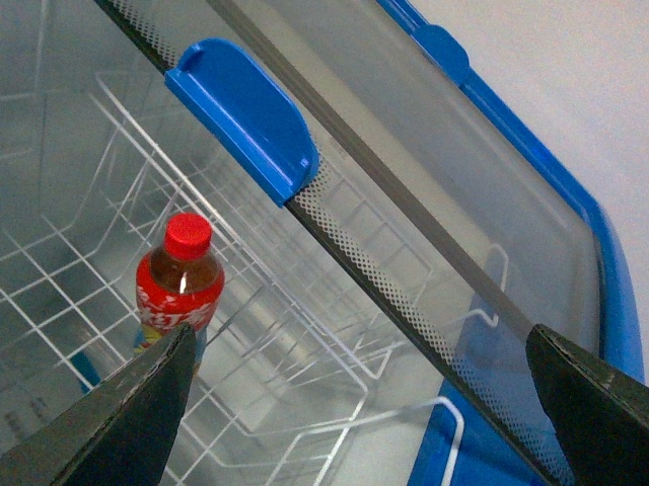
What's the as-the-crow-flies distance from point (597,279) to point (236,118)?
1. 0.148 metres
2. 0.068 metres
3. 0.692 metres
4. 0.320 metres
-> 4
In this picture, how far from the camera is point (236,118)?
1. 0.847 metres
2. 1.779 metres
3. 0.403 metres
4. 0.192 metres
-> 4
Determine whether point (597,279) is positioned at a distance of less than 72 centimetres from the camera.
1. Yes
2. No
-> 1
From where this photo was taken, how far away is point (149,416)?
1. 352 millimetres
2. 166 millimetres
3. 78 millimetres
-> 3
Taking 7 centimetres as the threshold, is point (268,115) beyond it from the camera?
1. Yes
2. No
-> 1
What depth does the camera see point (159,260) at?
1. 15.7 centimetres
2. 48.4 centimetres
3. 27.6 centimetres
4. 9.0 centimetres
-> 3
